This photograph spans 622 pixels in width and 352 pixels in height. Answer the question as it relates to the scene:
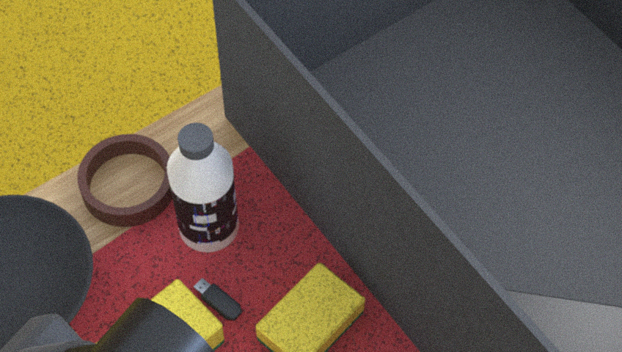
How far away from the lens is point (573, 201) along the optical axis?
106.4 cm

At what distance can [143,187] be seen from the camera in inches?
42.24

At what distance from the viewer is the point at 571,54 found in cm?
115.9

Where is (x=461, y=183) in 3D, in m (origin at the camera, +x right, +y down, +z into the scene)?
(0.149, 0.008, 1.074)

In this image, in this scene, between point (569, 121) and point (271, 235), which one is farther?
point (569, 121)

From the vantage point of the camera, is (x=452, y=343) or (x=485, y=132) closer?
(x=452, y=343)

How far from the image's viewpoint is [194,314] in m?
0.957

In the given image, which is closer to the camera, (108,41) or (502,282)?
(502,282)

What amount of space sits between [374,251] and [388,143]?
18.4cm

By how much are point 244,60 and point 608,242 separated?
15.34 inches

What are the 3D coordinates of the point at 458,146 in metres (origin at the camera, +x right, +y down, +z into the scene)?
(0.149, -0.030, 1.097)

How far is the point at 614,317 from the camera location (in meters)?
0.991

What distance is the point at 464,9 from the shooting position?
1191 mm

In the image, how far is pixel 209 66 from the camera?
6.325ft

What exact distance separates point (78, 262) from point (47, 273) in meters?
0.035

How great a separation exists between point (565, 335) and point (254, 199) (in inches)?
12.67

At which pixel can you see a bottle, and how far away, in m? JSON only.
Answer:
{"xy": [203, 190], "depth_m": 0.939}

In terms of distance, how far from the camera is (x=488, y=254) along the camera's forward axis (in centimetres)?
103.3
